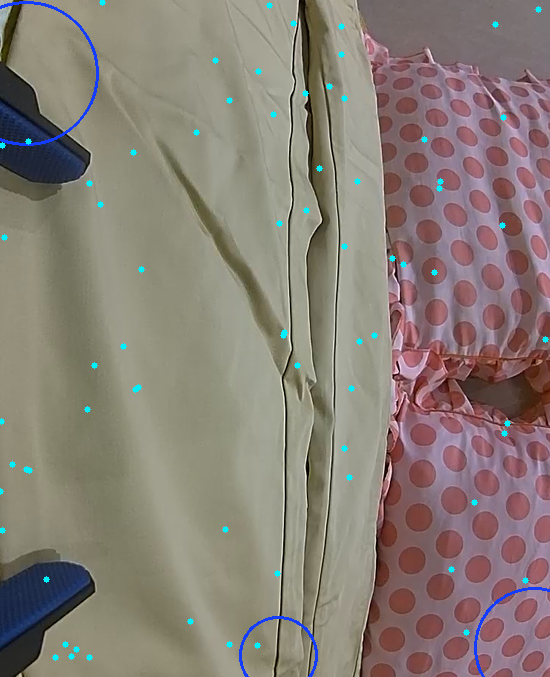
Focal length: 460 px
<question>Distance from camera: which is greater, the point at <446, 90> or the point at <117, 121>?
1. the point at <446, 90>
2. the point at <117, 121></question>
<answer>1</answer>
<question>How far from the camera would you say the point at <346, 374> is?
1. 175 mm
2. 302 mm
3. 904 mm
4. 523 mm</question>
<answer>2</answer>
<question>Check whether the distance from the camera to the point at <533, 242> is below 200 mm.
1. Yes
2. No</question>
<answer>2</answer>
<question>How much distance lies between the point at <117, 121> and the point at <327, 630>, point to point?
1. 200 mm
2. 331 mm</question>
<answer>2</answer>
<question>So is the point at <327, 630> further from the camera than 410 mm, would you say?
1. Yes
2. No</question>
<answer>2</answer>
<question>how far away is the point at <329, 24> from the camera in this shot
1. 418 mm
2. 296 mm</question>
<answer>2</answer>
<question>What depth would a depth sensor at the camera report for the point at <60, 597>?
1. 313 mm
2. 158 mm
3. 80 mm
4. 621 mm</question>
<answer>3</answer>
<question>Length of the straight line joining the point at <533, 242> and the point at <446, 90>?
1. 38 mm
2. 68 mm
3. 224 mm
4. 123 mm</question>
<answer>3</answer>
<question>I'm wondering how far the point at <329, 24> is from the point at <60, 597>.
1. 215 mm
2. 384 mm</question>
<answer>2</answer>
